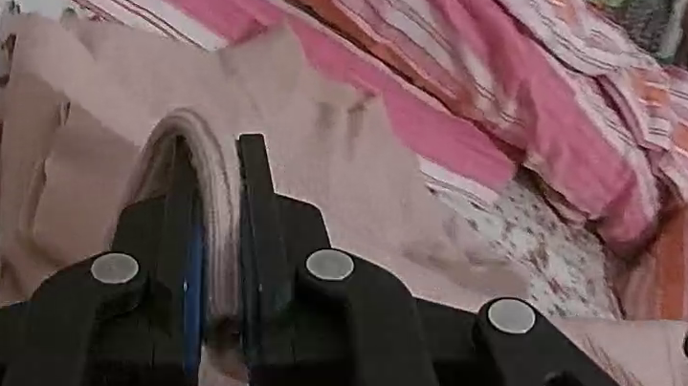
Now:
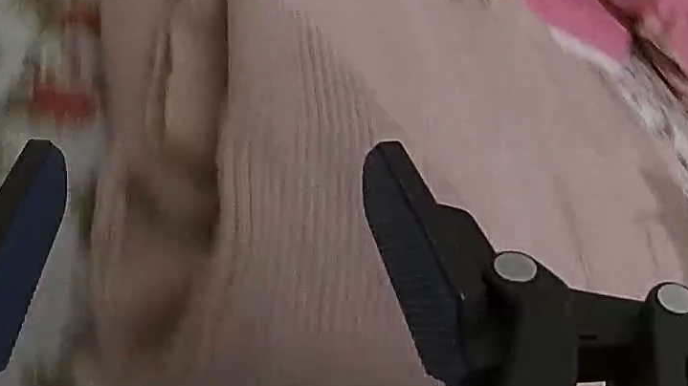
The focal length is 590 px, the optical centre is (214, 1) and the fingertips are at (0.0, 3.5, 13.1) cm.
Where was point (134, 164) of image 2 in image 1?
[8, 251]
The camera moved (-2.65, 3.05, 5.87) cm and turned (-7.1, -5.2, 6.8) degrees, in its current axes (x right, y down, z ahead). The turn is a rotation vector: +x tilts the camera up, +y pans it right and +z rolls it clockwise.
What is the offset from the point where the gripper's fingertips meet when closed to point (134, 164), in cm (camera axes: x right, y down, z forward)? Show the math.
Match in image 1: (8, 251)
Lens distortion: too large to triangulate
Estimated depth: about 16.2 cm
Right of the camera: about -2.3 cm
Down from the camera: about 4.6 cm
From the fingertips = (right, down, depth) - fingertips = (-2.3, 4.6, 16.2) - (0.0, 3.5, 13.1) = (-2.3, 1.1, 3.1) cm
Would closing now pinch that exact spot? no
